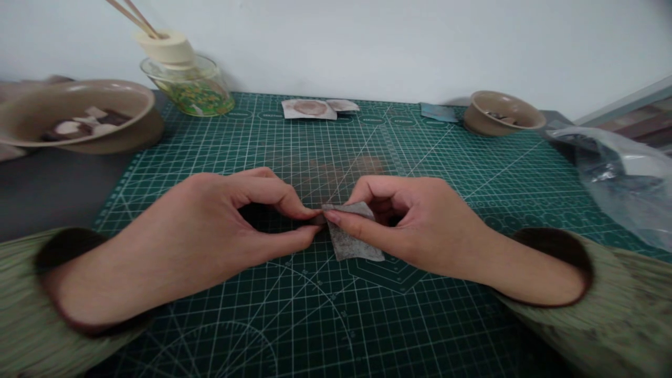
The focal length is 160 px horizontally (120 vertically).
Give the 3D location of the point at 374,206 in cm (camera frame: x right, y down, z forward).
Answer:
(3.7, 2.0, 14.7)

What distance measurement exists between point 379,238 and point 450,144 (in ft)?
0.785

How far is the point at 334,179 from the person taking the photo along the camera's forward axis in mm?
186

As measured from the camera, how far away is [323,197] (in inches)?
6.81

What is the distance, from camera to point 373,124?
0.810 feet

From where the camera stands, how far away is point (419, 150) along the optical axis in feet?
0.757

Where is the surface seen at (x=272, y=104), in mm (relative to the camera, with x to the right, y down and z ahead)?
(-89, -167, 240)

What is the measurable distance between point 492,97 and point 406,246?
33.8 centimetres

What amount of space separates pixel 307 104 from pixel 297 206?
0.712ft

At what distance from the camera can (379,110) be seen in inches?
10.54

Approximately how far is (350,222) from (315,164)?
10.8 centimetres

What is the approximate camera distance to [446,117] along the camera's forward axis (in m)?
0.280

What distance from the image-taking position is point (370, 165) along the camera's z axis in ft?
0.670

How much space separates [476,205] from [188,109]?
0.375 meters

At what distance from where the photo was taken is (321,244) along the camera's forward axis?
0.149m

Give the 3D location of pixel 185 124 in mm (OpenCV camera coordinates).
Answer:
(-180, -105, 199)

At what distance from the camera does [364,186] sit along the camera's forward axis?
12.6 cm

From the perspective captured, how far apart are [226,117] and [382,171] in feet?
0.732
